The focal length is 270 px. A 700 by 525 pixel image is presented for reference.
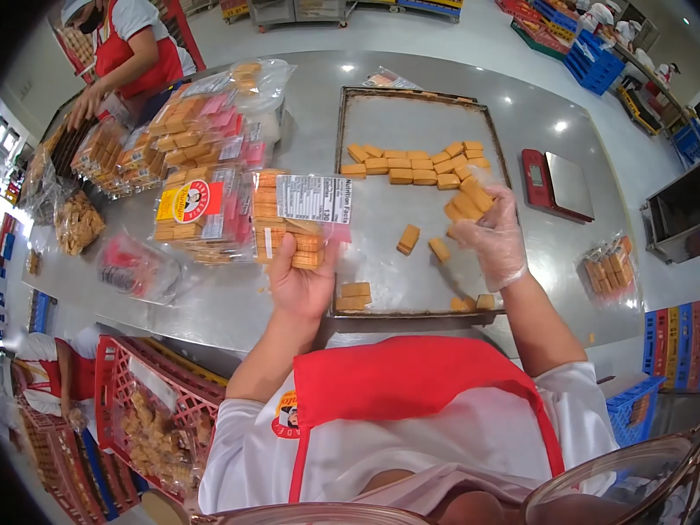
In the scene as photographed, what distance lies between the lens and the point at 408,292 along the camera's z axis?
0.379 metres

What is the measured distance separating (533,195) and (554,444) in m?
0.477

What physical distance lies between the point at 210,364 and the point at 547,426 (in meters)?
1.480

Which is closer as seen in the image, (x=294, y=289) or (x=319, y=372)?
(x=319, y=372)

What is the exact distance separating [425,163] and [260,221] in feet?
0.957

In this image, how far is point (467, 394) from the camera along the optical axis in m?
0.209

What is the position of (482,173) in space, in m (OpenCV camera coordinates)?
(0.148, -0.102, 0.266)

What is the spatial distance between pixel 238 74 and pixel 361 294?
430mm

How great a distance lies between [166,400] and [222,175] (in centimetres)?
98.0

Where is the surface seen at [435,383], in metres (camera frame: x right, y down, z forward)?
(0.080, 0.115, 0.227)

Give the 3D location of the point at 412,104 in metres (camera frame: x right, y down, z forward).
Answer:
(0.124, -0.330, 0.476)

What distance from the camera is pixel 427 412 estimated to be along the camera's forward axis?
199mm

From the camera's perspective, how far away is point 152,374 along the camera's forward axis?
0.773m

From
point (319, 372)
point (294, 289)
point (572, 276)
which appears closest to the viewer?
point (319, 372)

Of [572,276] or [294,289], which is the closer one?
[294,289]

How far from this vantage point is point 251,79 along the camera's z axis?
36.2cm

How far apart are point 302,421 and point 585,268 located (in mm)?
608

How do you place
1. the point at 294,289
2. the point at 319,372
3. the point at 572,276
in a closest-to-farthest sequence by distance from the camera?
1. the point at 319,372
2. the point at 294,289
3. the point at 572,276

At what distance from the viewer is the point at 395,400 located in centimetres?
21.5

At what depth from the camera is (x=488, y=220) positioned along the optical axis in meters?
0.286

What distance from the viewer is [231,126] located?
0.323 m

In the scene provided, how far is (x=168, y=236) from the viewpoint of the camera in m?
0.304

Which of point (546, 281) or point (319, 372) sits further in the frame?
point (546, 281)
